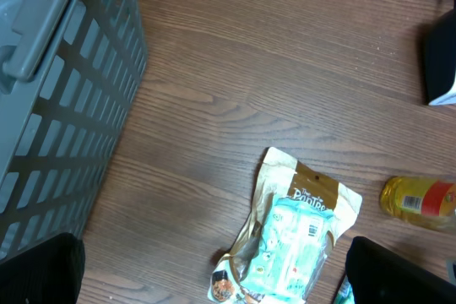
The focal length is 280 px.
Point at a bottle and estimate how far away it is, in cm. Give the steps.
Position in the image: (433, 203)
Opposite edges: (428, 228), (434, 179)
Apparent span = sqrt((434 - 428)^2 + (228 - 179)^2) = 49 px
Actual span: about 6.0 cm
Distance from the camera = focal length * actual span / apparent span = 280 * 6.0 / 49 = 34.3 cm
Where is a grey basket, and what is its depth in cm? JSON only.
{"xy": [51, 98], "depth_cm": 17.4}
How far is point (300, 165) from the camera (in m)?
0.382
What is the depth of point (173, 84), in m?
0.400
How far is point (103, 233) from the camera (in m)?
0.387
